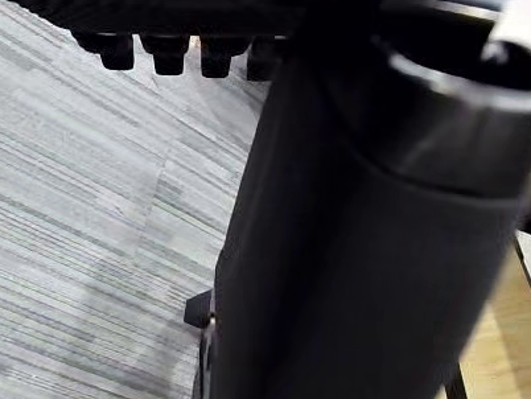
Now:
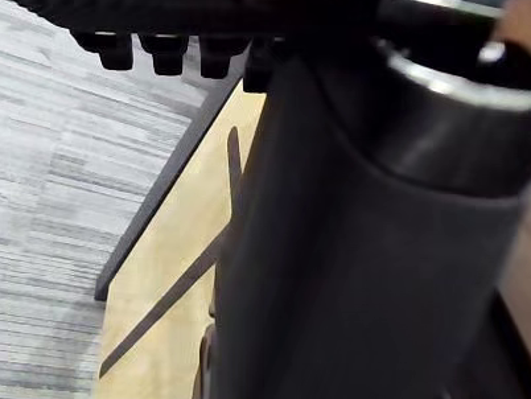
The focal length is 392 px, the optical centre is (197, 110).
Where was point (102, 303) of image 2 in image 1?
[189, 325]
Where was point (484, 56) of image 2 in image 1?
on the gripper
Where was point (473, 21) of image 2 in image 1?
on the gripper
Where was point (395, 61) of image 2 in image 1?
on the gripper
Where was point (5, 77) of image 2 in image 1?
[126, 98]
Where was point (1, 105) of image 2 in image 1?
[122, 125]
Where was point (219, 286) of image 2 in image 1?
on the gripper
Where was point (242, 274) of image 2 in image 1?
on the gripper
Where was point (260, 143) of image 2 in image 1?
on the gripper
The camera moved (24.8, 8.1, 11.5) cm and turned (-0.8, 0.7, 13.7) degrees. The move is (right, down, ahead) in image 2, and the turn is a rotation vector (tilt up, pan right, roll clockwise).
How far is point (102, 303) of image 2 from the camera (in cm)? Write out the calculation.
In image 1: (189, 325)
Lens distortion: small
Without the rotation = (189, 325) rotated by (0.8, -0.7, -13.7) degrees = (234, 314)
Parallax in x = 234 - 102 = 132 px
Pixels from centre = 234 - 197 = 37 px
Depth = (focal length * move right - pixels from centre * move ahead) / parallax = (392 * 24.8 - 37 * 11.5) / 132 = (9721.6 - 425.5) / 132 = 9296.1 / 132 = 70.4 cm
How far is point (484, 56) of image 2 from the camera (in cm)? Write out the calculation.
In image 1: it moves with the camera, so can't triangulate
Depth by eye ~ 5.2 cm
